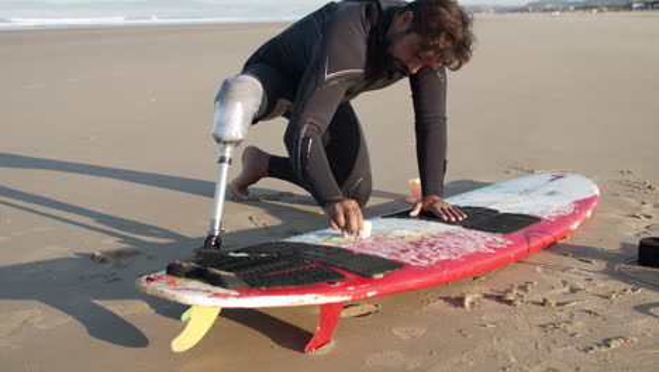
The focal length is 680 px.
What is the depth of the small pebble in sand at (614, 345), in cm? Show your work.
Endpoints: (585, 352), (635, 337)
Physical size ≈ 16.0 cm
Size in the image = √((635 − 585)² + (352 − 337)²) = 52 px
Depth = focal length × physical size / size in the image = 680 × 16.0 / 52 = 209.2 cm
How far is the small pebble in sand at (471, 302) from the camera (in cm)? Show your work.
Endpoints: (463, 297), (481, 297)
Physical size ≈ 6.5 cm
Size in the image = 481 − 463 = 18 px
Depth = focal length × physical size / size in the image = 680 × 6.5 / 18 = 245.6 cm
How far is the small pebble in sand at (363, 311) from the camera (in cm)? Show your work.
Endpoints: (341, 312), (380, 308)
Physical size ≈ 13.4 cm
Size in the image = √((380 − 341)² + (312 − 308)²) = 39 px
Depth = focal length × physical size / size in the image = 680 × 13.4 / 39 = 233.6 cm
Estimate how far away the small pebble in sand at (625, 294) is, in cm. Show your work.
Endpoints: (607, 298), (642, 288)
Physical size ≈ 13.3 cm
Size in the image = √((642 − 607)² + (298 − 288)²) = 36 px
Depth = focal length × physical size / size in the image = 680 × 13.3 / 36 = 251.2 cm
